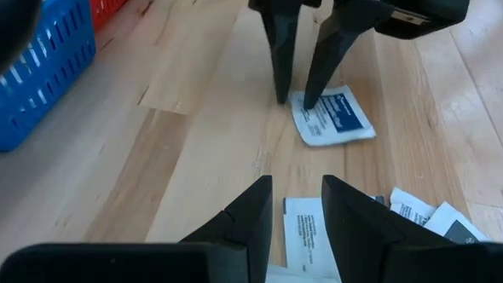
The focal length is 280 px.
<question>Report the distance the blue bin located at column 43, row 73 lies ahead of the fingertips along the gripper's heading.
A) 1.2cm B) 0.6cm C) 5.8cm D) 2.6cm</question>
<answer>C) 5.8cm</answer>
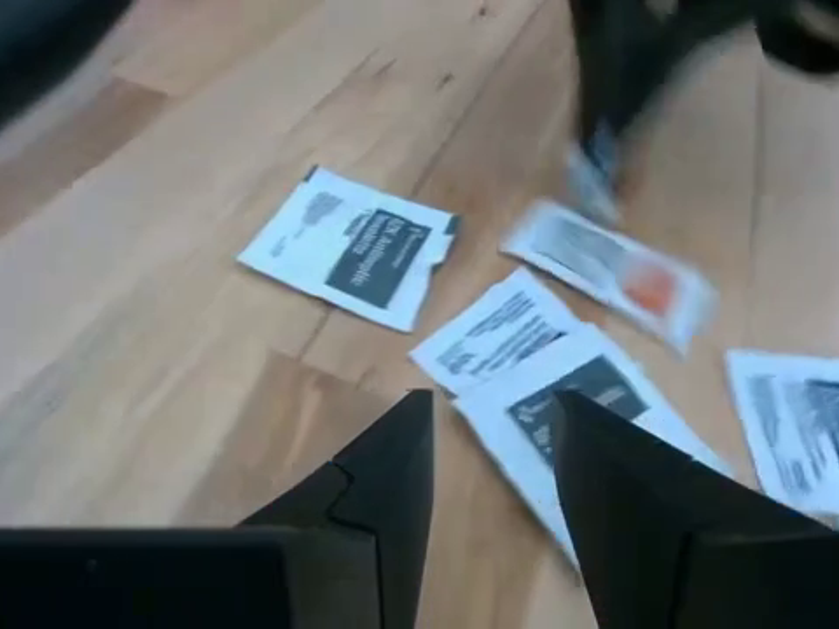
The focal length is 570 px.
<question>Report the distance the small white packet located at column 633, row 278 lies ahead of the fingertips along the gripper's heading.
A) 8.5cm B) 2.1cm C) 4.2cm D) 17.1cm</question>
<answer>A) 8.5cm</answer>
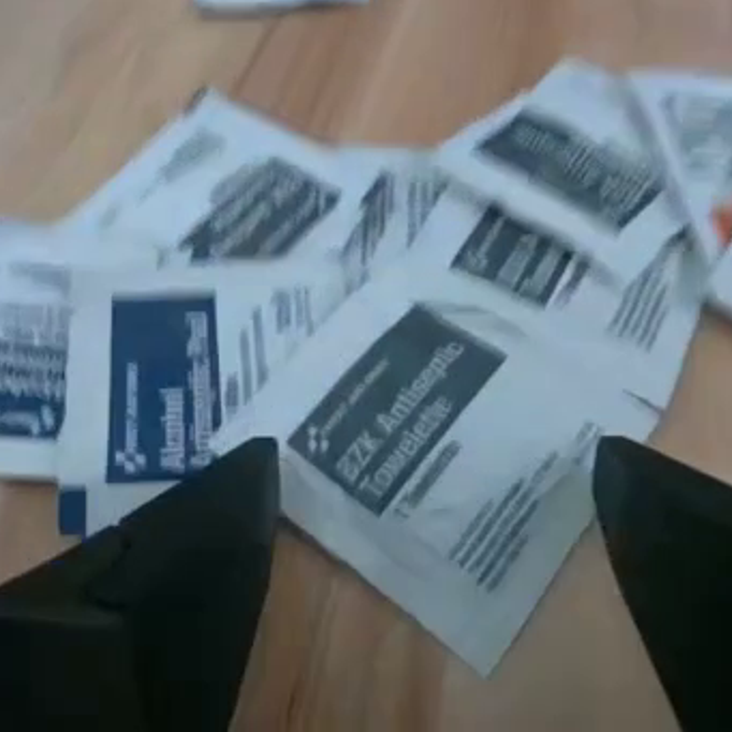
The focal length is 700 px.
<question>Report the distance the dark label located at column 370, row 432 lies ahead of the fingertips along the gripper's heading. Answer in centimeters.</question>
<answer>1.0cm</answer>
